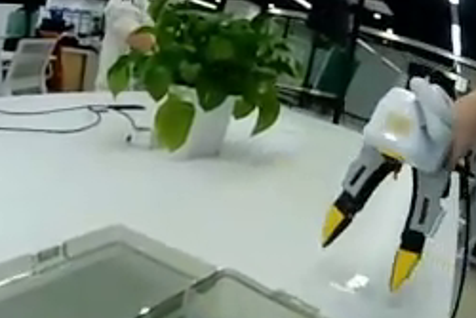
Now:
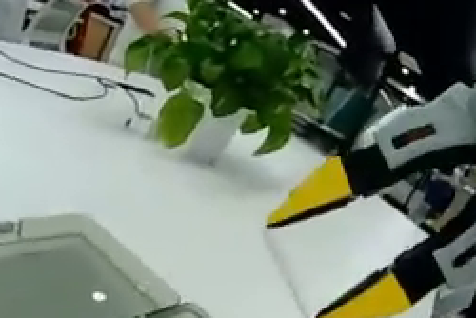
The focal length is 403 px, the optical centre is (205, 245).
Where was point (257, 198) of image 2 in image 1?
[265, 172]
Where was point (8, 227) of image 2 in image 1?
[55, 251]
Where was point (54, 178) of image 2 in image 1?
[79, 203]
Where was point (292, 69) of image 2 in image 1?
[263, 48]
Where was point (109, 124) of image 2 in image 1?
[112, 145]
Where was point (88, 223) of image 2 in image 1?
[121, 231]
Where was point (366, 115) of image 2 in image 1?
[350, 70]
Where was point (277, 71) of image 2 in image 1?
[249, 54]
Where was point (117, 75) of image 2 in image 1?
[105, 99]
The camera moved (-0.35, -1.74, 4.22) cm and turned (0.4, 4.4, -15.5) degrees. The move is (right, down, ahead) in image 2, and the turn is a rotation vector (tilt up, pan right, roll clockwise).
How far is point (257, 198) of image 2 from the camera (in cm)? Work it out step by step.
Same point in image 1: (265, 172)
Lens distortion: small
With the camera's turn undone = (265, 172) rotated by (-0.4, -4.4, 15.5) degrees = (251, 190)
Disparity in y = 190 − 198 = -8 px, too small to triangulate
Estimated depth ≈ 70.1 cm
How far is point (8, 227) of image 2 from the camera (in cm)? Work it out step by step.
Same point in image 1: (55, 251)
Lens distortion: too large to triangulate
Estimated depth ≈ 25.5 cm
